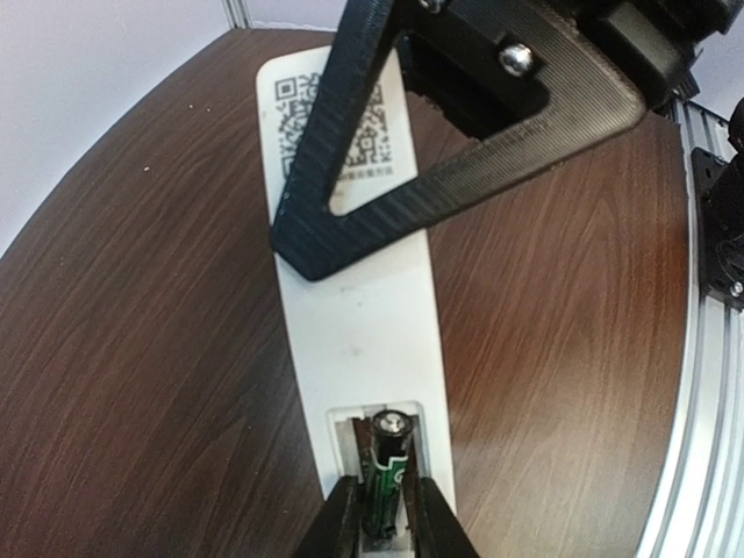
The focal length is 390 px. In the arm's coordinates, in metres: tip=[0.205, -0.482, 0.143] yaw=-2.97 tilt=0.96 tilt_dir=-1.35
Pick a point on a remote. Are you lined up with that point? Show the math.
Remote: pixel (366, 337)
Spot straight below the gripper: (386, 493)
Error right in the image ≈ -0.002 m
Error up in the image ≈ 0.033 m
Image right, in the arm's axes = (cos(yaw), sin(yaw)) = (cos(-2.97), sin(-2.97)) = (-0.985, -0.171)
Image up, in the arm's axes = (-sin(yaw), cos(yaw)) = (0.171, -0.985)
Move = error right × image right + error up × image up = -0.002 × (-0.985, -0.171) + 0.033 × (0.171, -0.985) = (0.008, -0.032) m
Target = tip + move = (0.205, -0.482) + (0.008, -0.032) = (0.213, -0.514) m
Distance to move = √(0.008² + (-0.032)²) = 0.033 m
Lined up (within 0.02 m)? 0.033 ≥ 0.02, so no
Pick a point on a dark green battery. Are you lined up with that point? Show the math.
Dark green battery: pixel (387, 465)
Spot straight below the gripper: (386, 493)
Error right in the image ≈ 0.001 m
Error up in the image ≈ 0.006 m
Image right, in the arm's axes = (cos(yaw), sin(yaw)) = (cos(-2.97), sin(-2.97)) = (-0.985, -0.171)
Image up, in the arm's axes = (-sin(yaw), cos(yaw)) = (0.171, -0.985)
Move = error right × image right + error up × image up = 0.001 × (-0.985, -0.171) + 0.006 × (0.171, -0.985) = (0.000, -0.006) m
Target = tip + move = (0.205, -0.482) + (0.000, -0.006) = (0.205, -0.488) m
Distance to move = √(0.000² + (-0.006)²) = 0.006 m
Lined up (within 0.02 m)? 0.006 < 0.02, so yes
